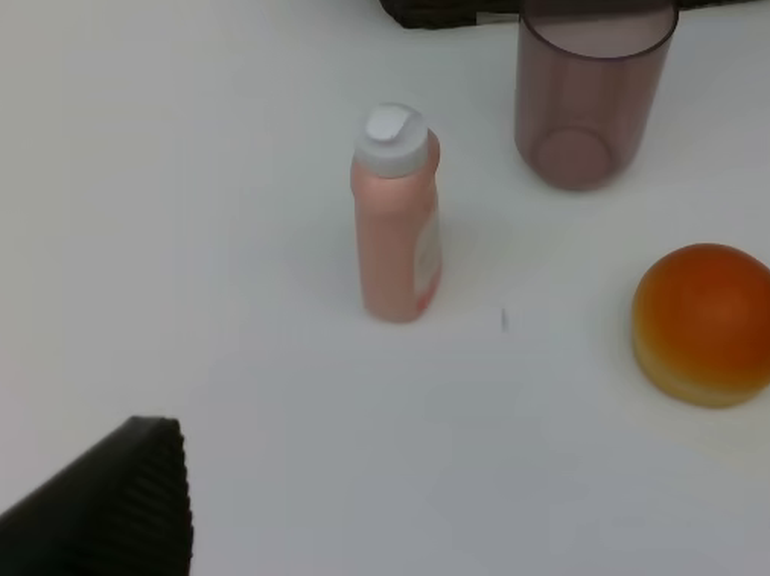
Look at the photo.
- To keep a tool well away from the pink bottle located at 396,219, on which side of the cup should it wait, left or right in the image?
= right
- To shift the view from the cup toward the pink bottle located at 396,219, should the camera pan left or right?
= left
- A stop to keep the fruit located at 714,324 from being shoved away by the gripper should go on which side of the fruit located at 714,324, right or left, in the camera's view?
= right
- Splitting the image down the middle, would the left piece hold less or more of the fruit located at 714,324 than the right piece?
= less
